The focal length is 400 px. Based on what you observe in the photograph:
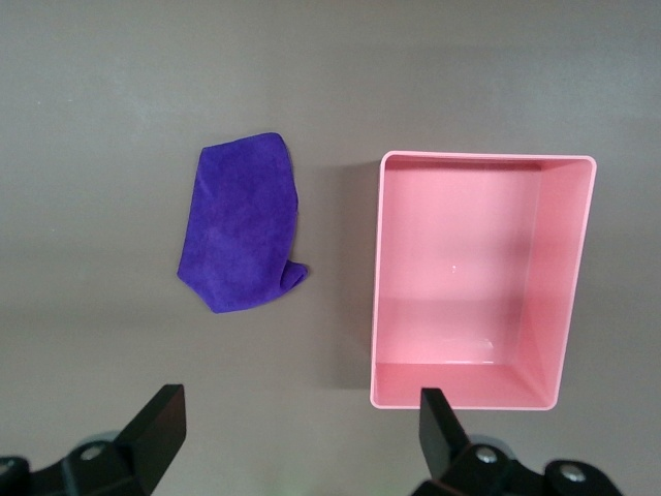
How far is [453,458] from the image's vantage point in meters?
0.111

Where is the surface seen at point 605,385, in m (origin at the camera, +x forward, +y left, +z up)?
(0.616, -0.425, -0.212)

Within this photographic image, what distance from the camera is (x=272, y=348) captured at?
0.603 meters

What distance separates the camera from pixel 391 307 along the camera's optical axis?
0.585 m

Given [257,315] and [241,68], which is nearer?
[241,68]

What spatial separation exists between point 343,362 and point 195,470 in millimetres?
313

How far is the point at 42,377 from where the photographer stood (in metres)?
0.614

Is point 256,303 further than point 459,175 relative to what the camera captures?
Yes

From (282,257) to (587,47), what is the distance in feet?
1.588

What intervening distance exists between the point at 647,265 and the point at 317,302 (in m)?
0.480

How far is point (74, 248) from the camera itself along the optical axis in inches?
22.35

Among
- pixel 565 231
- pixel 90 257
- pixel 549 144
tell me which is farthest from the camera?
pixel 90 257

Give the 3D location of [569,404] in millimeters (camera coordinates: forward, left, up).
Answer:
(624, -373, -244)

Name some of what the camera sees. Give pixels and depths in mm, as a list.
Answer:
- cloth (244, 221): 554 mm

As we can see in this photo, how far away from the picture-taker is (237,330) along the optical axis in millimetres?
597

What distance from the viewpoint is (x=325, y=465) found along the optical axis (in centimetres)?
65.1

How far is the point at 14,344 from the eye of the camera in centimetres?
60.1

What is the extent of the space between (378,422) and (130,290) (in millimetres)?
428
